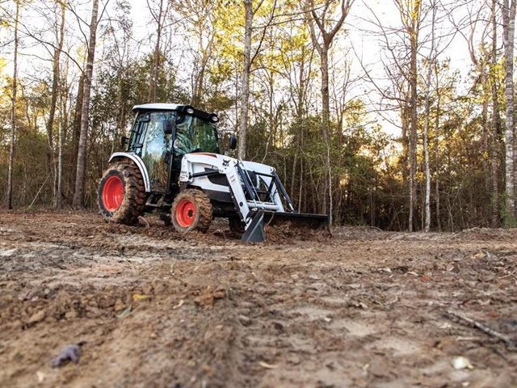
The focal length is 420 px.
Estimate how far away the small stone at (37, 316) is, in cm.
240.2
